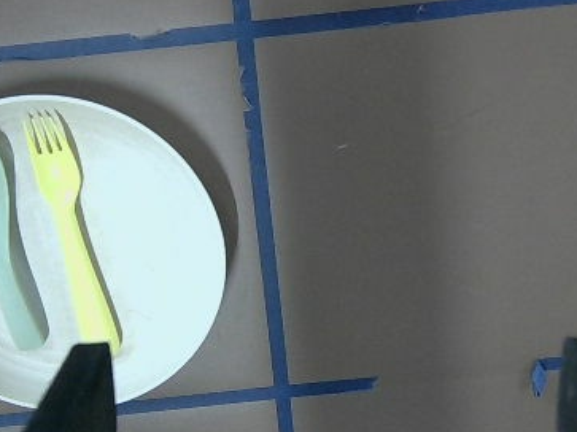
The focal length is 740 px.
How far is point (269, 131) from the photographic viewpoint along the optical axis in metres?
0.436

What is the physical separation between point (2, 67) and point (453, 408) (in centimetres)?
35.7

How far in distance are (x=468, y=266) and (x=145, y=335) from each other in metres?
0.207

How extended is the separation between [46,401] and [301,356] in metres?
0.374

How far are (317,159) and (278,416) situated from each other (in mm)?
180

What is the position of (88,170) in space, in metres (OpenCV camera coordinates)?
(-0.118, -0.027, 0.438)

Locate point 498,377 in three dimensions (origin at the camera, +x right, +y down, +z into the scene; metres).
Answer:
(0.138, 0.106, 0.496)

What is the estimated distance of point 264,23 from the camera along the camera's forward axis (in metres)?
0.413

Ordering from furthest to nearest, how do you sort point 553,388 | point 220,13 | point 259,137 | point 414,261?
point 553,388
point 414,261
point 259,137
point 220,13

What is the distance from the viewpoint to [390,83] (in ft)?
1.402

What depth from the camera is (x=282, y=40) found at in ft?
1.369

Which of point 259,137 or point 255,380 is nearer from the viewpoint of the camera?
point 259,137

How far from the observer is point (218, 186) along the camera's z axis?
44.8 cm

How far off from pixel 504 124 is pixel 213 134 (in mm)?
171

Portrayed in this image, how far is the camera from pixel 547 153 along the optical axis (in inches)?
17.49

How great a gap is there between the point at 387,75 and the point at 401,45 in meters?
0.019

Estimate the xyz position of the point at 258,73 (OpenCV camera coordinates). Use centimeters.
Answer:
(-1.7, -8.2, 42.4)

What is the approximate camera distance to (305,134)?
1.433 ft

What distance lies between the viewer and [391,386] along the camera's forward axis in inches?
19.55

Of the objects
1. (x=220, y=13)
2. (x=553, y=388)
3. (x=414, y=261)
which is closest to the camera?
(x=220, y=13)

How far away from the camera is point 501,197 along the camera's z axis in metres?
0.453

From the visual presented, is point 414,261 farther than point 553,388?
No
